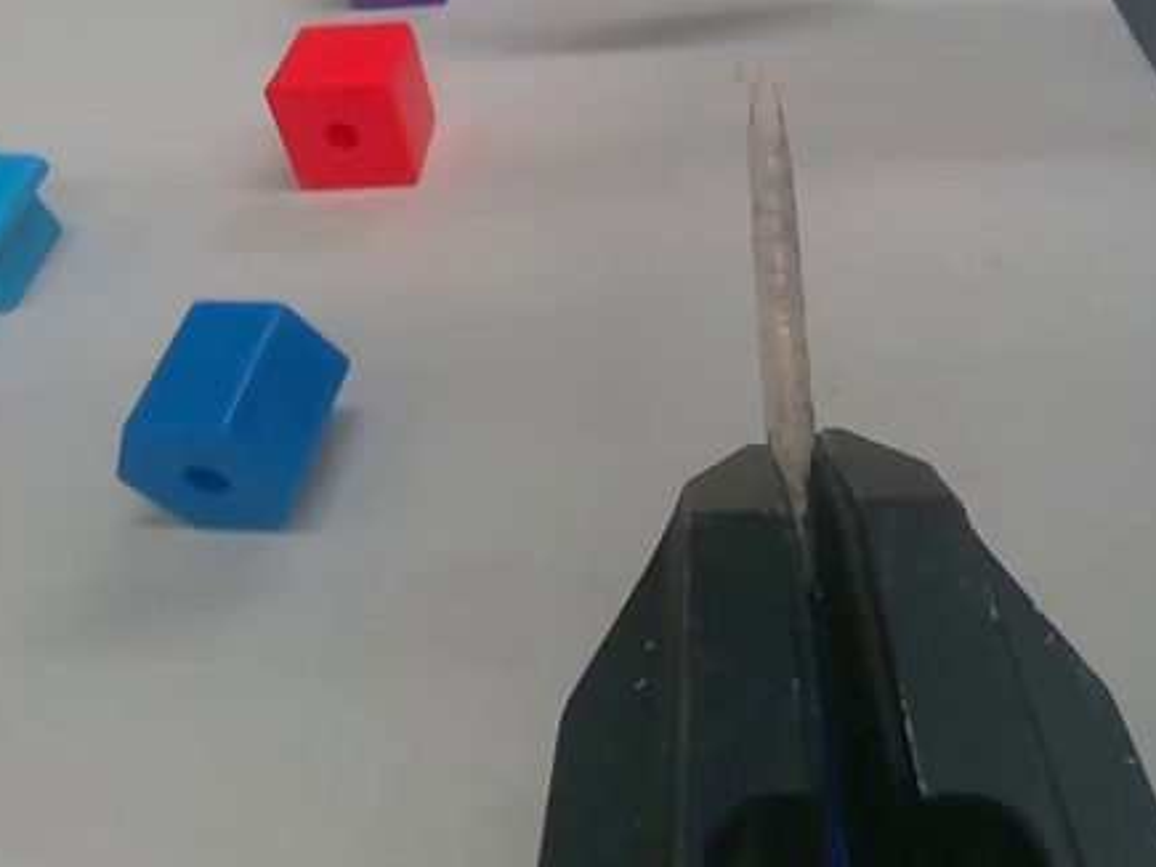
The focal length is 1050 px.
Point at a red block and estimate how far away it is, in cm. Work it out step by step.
Location: (346, 94)
Endpoints: (347, 24), (353, 186)
Size in pixels = √((353 - 347)² + (186 - 24)²) = 162 px
Real size ≈ 3.8 cm
Depth = focal length × real size / size in pixels = 1050 × 3.8 / 162 = 24.6 cm
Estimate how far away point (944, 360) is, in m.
0.201
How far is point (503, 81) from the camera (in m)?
0.282
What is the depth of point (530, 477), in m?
0.186
